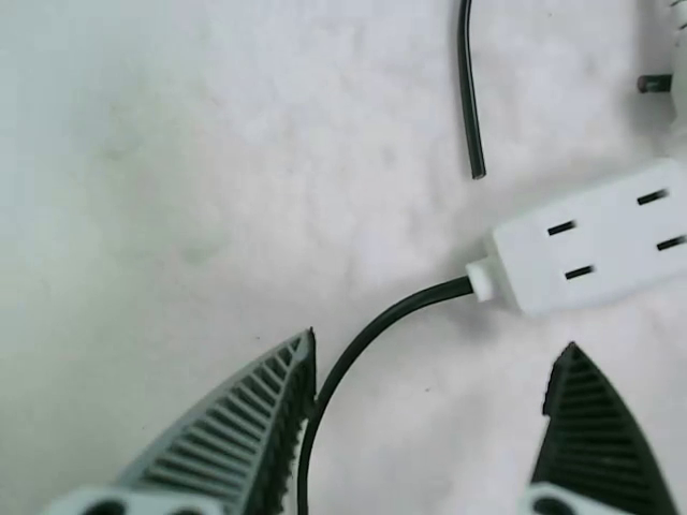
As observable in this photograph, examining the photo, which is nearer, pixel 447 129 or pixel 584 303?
pixel 584 303

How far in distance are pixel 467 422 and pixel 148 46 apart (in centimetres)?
16.5

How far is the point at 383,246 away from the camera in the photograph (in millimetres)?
151

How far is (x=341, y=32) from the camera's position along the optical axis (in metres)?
0.16

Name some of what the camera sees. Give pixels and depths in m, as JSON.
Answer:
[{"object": "flat socket block", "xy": [596, 241], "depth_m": 0.122}]

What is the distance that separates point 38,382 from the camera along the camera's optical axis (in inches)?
6.94

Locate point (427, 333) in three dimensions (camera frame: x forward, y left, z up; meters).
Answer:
(0.147, -0.025, -0.023)

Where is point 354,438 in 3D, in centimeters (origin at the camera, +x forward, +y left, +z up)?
(15.0, -0.3, -5.6)

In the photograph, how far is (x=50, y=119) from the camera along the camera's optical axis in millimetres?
181

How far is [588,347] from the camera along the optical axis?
0.14 meters

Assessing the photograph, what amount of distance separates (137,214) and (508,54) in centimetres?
13.2

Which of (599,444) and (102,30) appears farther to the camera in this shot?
(102,30)

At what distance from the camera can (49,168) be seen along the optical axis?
18.0cm

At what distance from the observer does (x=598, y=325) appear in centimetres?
13.7

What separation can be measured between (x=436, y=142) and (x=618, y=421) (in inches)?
3.61

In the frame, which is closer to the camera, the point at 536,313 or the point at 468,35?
the point at 536,313

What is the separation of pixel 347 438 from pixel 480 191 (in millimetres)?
86

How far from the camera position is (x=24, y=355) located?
0.18 m
